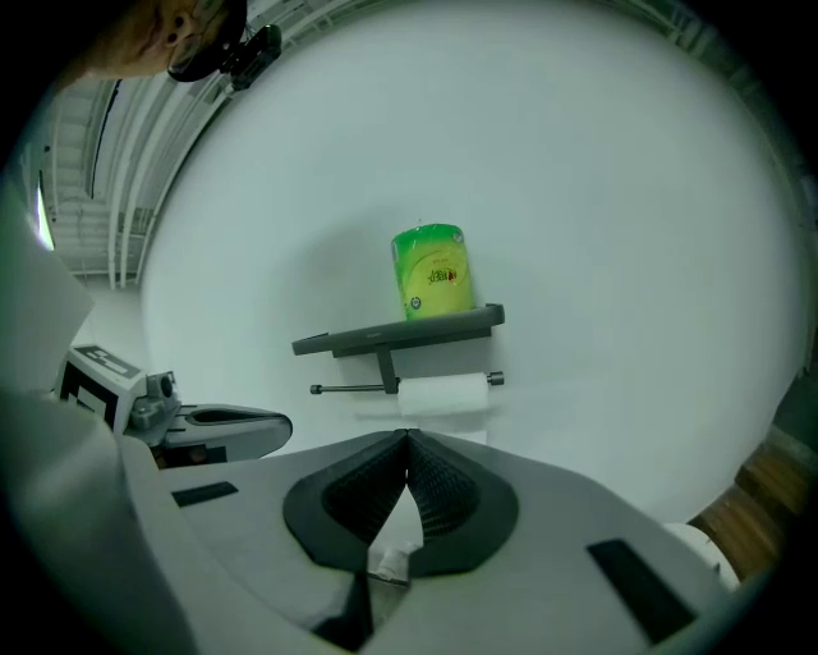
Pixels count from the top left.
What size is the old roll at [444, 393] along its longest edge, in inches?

4.2 inches

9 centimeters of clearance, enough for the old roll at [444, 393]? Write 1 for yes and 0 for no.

1

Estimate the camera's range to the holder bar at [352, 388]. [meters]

0.267 meters

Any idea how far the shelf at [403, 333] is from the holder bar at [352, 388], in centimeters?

12.5 centimeters

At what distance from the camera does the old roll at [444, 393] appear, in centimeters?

21.5 centimeters

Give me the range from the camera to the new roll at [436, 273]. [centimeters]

20.1 centimeters

